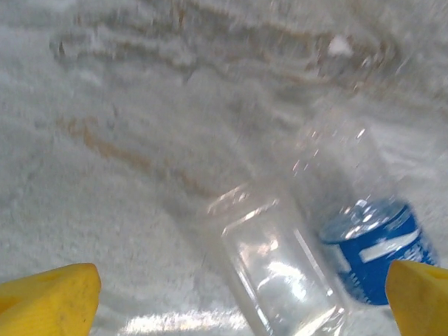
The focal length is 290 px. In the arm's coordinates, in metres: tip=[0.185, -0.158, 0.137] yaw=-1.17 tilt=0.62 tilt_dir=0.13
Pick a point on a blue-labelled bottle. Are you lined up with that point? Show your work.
Blue-labelled bottle: pixel (367, 227)
Where the gripper would land if it went straight down: (209, 242)
Gap right in the picture ≈ 0.090 m
Gap up in the picture ≈ 0.012 m
Picture right, in the arm's axes = (cos(yaw), sin(yaw)) = (cos(-1.17), sin(-1.17)) = (0.390, -0.921)
Picture up, in the arm's axes = (-sin(yaw), cos(yaw)) = (0.921, 0.390)
Move = gap right × picture right + gap up × picture up = 0.090 × (0.390, -0.921) + 0.012 × (0.921, 0.390) = (0.046, -0.078) m
Goal = tip + move = (0.185, -0.158) + (0.046, -0.078) = (0.231, -0.236) m
Distance to move = √(0.046² + (-0.078)²) = 0.091 m
Lined up (within 0.02 m)? 0.091 ≥ 0.02, so no
